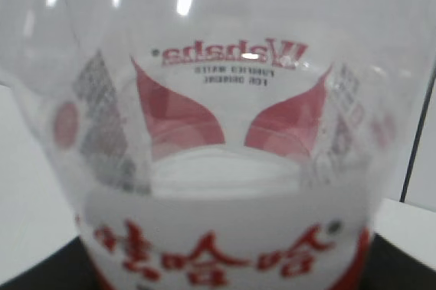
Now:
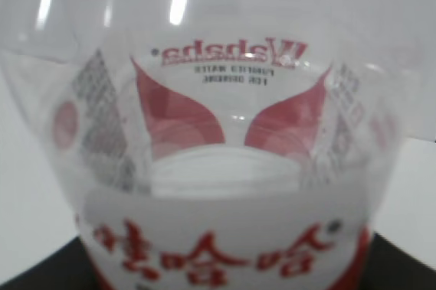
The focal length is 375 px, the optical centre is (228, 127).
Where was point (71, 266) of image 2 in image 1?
on the gripper
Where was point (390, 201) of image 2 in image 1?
hidden
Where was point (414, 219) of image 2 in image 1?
hidden
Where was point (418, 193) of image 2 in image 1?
hidden
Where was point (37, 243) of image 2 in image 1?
hidden
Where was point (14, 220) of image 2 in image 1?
hidden
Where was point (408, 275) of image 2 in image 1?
on the gripper
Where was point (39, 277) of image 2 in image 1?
on the gripper
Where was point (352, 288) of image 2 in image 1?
on the gripper
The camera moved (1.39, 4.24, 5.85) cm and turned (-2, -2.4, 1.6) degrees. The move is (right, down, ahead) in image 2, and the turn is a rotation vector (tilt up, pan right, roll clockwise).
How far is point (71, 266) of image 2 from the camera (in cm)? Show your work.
Same point in image 1: it moves with the camera, so can't triangulate
Estimated depth: about 7.4 cm
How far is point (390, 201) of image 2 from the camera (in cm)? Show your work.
Same point in image 1: hidden, so can't triangulate
Estimated depth: about 24.0 cm
